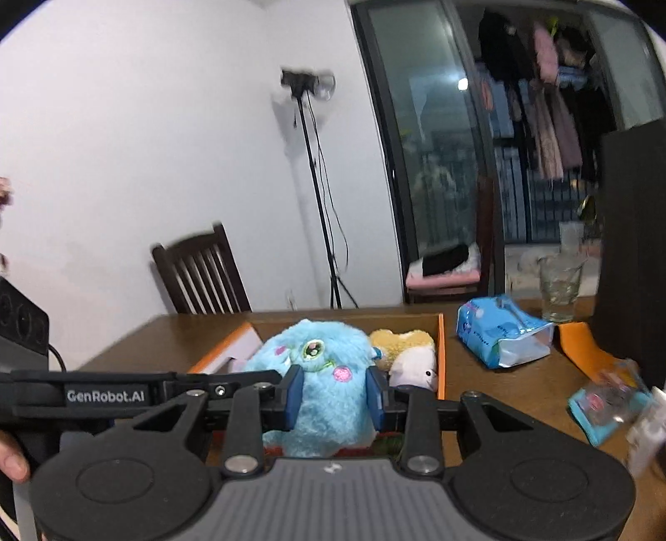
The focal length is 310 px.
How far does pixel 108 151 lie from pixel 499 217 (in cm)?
185.0

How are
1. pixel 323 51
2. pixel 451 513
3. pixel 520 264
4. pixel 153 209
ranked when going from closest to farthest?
1. pixel 451 513
2. pixel 153 209
3. pixel 323 51
4. pixel 520 264

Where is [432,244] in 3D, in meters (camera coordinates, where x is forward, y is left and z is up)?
(1.926, -0.638, 0.371)

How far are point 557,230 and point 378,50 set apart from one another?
2723mm

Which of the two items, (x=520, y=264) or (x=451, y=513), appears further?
(x=520, y=264)

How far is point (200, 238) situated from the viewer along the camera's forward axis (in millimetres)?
1093

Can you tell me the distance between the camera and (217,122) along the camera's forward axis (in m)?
1.195

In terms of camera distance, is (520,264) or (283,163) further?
(520,264)

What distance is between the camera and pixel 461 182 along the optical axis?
171.2 centimetres

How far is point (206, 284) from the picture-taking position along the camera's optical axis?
110.6 cm

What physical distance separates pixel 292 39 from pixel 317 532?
7.408 feet

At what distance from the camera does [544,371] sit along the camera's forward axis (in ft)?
1.117

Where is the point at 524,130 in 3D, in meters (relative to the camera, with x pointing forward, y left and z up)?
(2.225, -1.825, 1.643)

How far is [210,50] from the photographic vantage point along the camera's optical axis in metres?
1.061

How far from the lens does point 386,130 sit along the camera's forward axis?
1.636m

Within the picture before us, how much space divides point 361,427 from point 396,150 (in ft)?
6.088

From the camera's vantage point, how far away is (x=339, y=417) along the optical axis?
0.123 m
